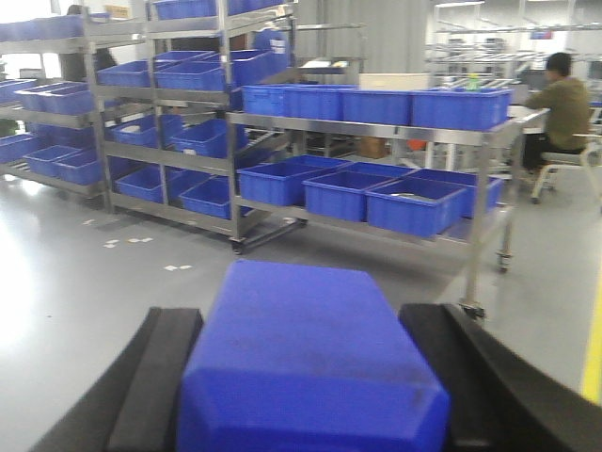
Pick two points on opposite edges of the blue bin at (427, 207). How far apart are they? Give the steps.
Real size ≈ 45.4 cm
Opposite edges: (368, 199), (461, 213)
Size in pixels = √((461 − 368)² + (213 − 199)²) = 94 px
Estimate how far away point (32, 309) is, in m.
2.18
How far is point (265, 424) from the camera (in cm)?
6.8
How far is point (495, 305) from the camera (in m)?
2.18
